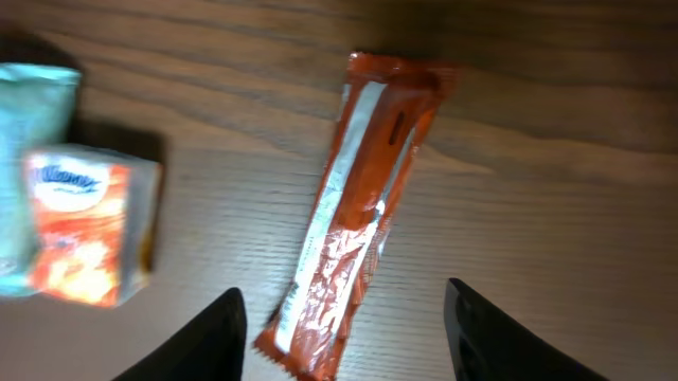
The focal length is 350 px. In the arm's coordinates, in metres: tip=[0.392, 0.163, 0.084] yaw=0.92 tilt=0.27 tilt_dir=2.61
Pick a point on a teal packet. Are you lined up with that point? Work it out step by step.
Teal packet: pixel (38, 86)
Spot straight below the gripper: (341, 240)
Error right in the image ≈ -0.147 m
Error up in the image ≈ 0.071 m
Image right, in the arm's axes = (cos(yaw), sin(yaw)) = (cos(0.92), sin(0.92)) = (0.606, 0.796)
Image up, in the arm's axes = (-sin(yaw), cos(yaw)) = (-0.796, 0.606)
Move = error right * image right + error up * image up = -0.147 * (0.606, 0.796) + 0.071 * (-0.796, 0.606) = (-0.146, -0.074) m
New position = tip + move = (0.392, 0.163) + (-0.146, -0.074) = (0.246, 0.089) m
Length of the move = sqrt((-0.146)^2 + (-0.074)^2) = 0.164 m
Lined up (within 0.02 m)? 0.164 >= 0.02, so no
